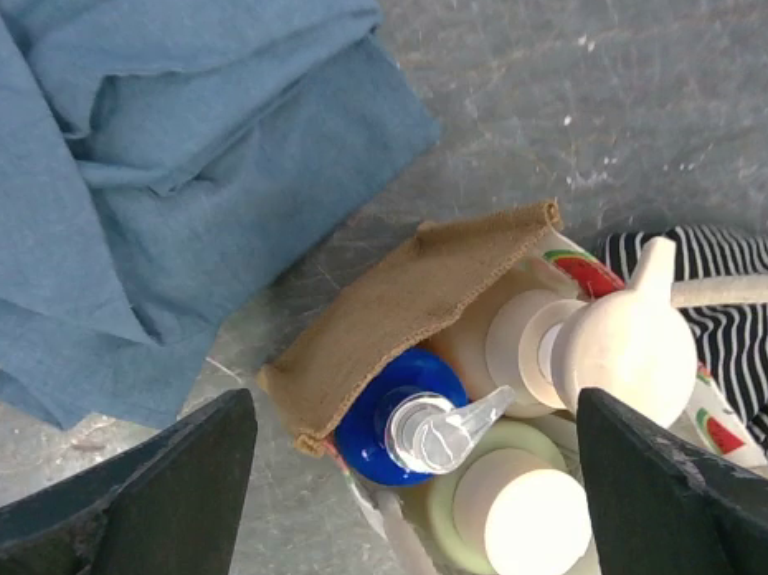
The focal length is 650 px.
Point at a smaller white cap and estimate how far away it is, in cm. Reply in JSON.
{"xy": [521, 513], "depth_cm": 24.7}
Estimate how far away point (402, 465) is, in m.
0.226
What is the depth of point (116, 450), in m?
0.348
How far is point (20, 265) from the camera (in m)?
0.288
